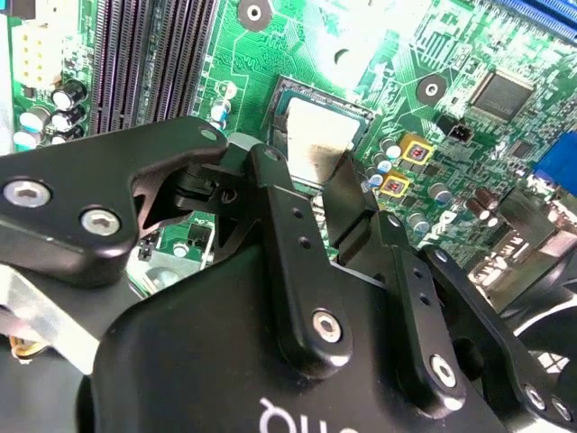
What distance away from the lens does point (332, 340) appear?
0.215 ft

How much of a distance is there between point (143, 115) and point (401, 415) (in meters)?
0.14

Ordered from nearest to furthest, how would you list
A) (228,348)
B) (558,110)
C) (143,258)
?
(228,348), (558,110), (143,258)

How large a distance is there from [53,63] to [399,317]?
0.467 ft

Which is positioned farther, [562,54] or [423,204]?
[423,204]

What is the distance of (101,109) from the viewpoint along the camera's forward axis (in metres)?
0.14

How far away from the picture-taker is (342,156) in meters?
0.15

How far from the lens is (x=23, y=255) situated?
6.2cm

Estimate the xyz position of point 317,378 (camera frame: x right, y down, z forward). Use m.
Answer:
(0.006, 0.030, 0.064)

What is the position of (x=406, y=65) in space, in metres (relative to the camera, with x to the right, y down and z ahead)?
(0.046, -0.058, 0.138)

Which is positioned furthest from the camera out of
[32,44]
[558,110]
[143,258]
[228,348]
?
[143,258]

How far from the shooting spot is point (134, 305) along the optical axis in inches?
2.49

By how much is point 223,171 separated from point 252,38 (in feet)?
0.18

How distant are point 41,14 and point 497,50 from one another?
16.3cm

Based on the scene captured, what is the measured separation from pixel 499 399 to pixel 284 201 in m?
0.07

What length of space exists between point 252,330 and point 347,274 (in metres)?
0.03

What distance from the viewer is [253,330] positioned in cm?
6.7

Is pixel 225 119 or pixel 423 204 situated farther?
pixel 423 204

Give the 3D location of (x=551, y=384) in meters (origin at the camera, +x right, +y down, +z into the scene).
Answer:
(0.071, 0.046, 0.095)

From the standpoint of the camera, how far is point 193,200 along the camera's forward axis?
0.366 ft

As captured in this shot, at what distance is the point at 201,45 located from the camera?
0.13 metres

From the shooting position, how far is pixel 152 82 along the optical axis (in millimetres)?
134

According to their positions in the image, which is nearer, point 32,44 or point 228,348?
point 228,348
